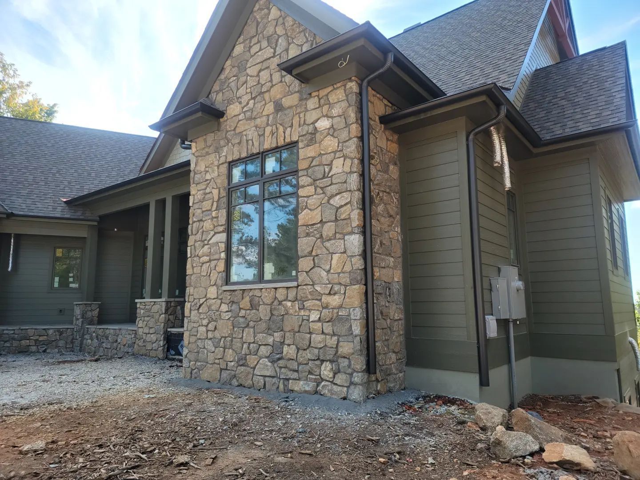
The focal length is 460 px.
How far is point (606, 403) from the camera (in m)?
6.05
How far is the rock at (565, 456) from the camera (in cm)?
334.8
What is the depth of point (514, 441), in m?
3.59
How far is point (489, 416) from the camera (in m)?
4.27
